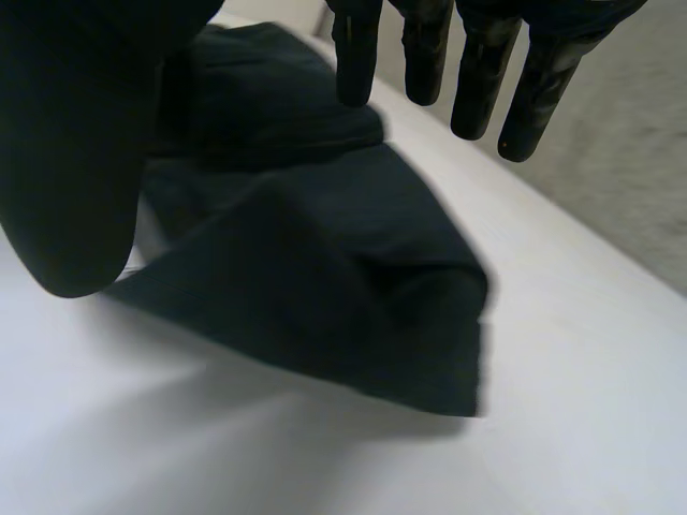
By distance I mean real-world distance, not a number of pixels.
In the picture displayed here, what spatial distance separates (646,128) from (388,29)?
1.603ft

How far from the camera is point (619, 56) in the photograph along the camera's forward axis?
1.910ft

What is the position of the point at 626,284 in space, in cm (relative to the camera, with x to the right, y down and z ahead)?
(36.4, 3.9, 53.2)

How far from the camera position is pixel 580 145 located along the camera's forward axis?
63.4 cm

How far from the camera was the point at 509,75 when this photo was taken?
68.4 cm

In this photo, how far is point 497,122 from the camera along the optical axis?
0.711 m

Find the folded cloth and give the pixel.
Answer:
(323,278)

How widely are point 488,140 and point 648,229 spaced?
0.904 ft

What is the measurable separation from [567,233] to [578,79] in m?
0.236

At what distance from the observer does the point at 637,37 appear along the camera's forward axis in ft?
1.859

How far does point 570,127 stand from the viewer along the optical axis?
2.095ft

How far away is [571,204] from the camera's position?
65.5cm

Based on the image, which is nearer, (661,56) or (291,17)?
(661,56)

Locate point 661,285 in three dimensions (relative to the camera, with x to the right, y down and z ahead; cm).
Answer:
(44.2, 4.4, 57.5)

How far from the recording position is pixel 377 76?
2.793 ft

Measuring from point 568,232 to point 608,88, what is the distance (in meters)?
0.216

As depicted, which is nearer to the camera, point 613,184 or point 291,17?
point 613,184
